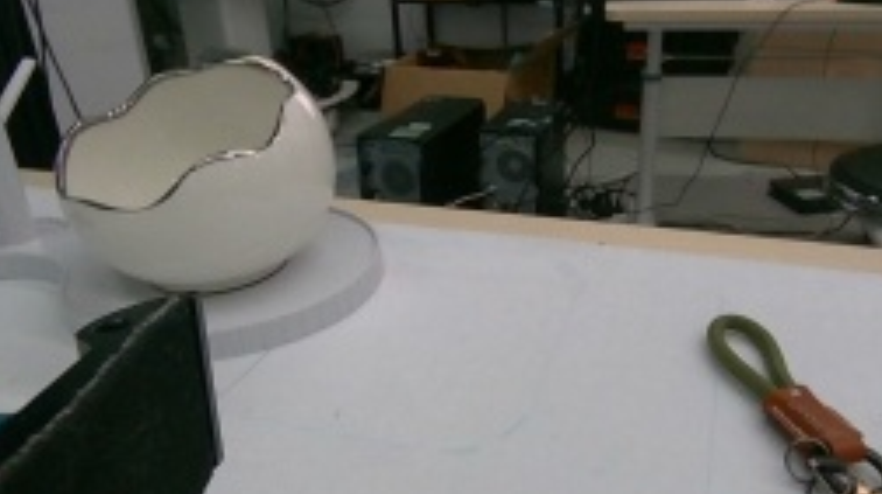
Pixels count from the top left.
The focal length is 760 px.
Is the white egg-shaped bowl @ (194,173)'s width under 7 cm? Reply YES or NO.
NO.
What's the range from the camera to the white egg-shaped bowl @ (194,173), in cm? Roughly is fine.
I'd estimate 33 cm.
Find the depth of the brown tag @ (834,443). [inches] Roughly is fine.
Maybe 11 in.
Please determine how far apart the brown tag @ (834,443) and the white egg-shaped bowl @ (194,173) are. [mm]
It's about 276 mm.
